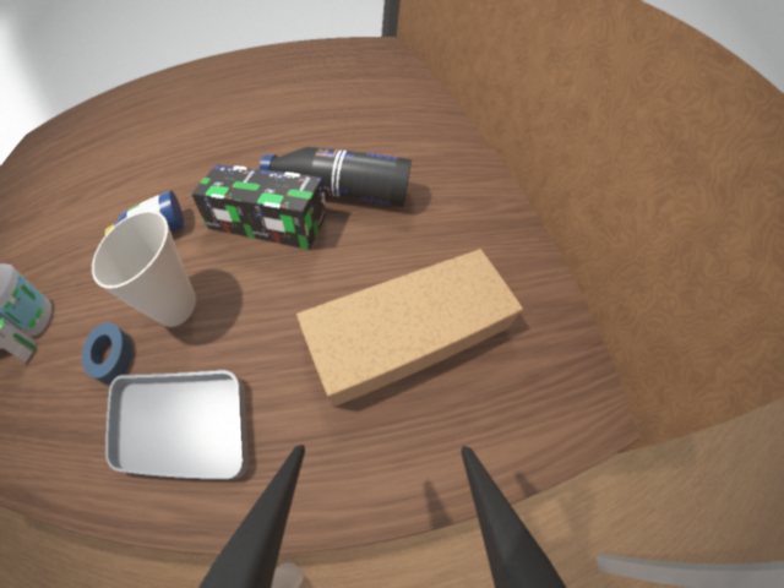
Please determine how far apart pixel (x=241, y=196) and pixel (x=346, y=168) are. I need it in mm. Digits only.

112

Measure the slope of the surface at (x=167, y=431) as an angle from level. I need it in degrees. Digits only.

0

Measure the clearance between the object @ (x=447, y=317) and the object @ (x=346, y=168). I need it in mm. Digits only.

96

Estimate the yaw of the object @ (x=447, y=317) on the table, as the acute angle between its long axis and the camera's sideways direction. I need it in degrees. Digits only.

25

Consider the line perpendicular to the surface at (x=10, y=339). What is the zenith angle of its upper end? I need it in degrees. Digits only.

90

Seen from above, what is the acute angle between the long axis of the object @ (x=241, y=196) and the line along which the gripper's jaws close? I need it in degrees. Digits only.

13

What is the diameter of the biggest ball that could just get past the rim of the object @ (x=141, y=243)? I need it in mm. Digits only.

75

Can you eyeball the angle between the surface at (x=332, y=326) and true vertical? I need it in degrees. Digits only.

90

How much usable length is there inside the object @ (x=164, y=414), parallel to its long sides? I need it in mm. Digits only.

135

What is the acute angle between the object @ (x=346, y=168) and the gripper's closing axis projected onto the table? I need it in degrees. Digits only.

9

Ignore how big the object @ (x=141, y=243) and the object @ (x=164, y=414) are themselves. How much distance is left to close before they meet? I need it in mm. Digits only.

51

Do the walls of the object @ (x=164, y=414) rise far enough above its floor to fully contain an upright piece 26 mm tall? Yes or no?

No.

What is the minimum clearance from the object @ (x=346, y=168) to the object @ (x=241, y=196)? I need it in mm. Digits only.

15

